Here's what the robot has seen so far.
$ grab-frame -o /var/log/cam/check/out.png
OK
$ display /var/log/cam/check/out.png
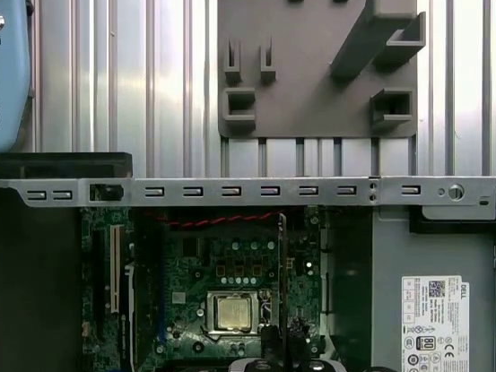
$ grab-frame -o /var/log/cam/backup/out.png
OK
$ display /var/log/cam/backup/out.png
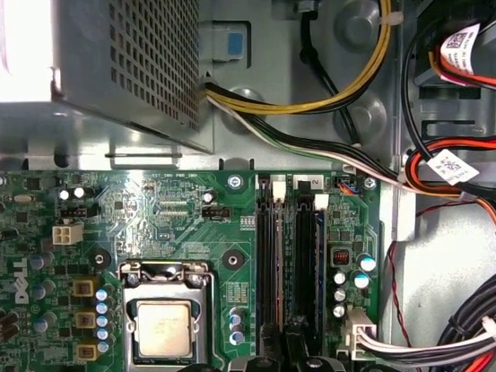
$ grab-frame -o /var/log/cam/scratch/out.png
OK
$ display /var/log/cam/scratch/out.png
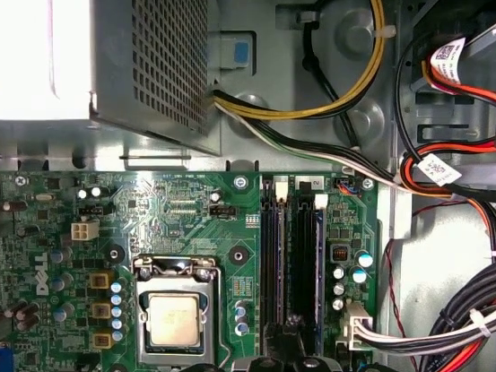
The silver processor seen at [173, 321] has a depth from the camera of 8.1 inches.
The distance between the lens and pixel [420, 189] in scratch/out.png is 7.1 inches.
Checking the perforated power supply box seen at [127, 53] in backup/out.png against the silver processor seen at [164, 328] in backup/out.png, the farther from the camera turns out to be the silver processor.
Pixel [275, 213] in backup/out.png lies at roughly 7.2 inches from the camera.
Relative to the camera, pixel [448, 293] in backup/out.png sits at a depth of 8.0 inches.
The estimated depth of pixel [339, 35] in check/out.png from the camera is 14.4 inches.
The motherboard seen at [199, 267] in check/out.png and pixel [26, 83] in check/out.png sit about 9.6 inches from each other.
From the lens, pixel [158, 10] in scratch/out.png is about 4.1 inches away.
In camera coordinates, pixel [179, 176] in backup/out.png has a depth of 7.7 inches.
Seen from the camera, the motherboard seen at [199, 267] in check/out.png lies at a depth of 14.1 inches.
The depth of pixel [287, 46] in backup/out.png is 7.9 inches.
